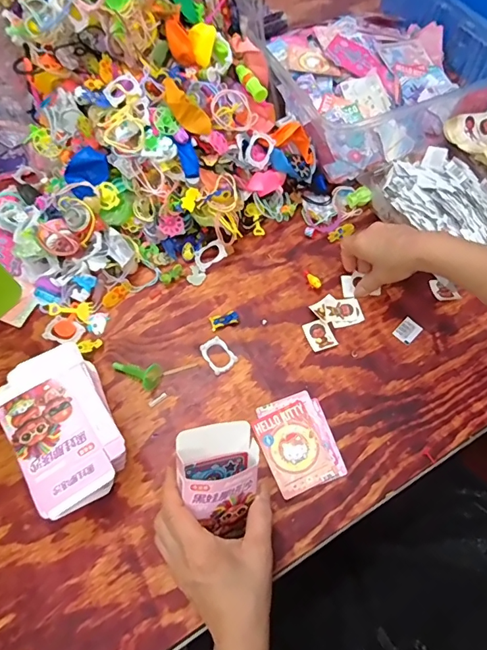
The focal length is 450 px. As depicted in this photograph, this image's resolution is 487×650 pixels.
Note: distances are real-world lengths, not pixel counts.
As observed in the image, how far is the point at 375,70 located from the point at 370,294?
1.273ft

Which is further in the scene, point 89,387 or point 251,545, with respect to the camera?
point 89,387

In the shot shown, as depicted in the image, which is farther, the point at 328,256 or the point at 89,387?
the point at 328,256

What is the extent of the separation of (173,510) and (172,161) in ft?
1.336

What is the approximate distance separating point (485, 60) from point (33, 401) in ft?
2.604

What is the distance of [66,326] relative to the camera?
0.560m

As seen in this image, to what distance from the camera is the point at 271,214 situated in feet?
2.040

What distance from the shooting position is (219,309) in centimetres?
57.1

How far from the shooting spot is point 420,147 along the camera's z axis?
65.9cm

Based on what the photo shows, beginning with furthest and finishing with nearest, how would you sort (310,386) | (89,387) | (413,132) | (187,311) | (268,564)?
(413,132) > (187,311) > (310,386) > (89,387) > (268,564)

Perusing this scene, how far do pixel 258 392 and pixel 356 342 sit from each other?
0.436 feet

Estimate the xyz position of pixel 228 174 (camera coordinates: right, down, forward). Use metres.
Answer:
(-0.019, -0.197, 0.590)

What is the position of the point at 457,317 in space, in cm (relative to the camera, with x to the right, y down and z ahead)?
(26.5, -0.9, 54.4)

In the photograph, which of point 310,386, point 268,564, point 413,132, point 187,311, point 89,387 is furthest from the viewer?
point 413,132

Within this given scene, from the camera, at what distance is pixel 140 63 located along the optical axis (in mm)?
569

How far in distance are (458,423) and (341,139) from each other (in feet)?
1.408

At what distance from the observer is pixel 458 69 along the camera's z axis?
726mm

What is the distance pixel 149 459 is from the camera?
1.625 feet

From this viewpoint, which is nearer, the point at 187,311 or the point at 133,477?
the point at 133,477

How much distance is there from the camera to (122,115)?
0.562 meters

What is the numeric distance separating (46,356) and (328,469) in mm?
313

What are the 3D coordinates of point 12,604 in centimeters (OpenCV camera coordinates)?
(-20.9, 25.4, 43.9)

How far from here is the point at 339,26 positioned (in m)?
0.739
